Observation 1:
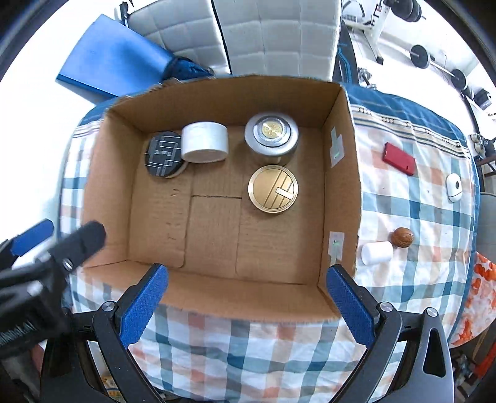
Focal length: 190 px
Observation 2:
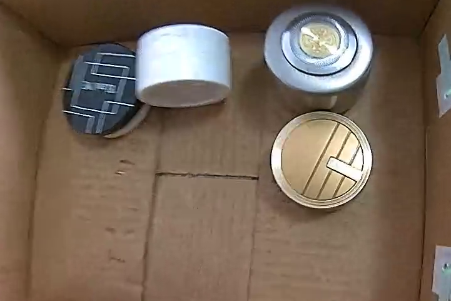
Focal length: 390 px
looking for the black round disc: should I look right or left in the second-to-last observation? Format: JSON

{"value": "left"}

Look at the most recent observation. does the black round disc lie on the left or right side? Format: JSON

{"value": "left"}

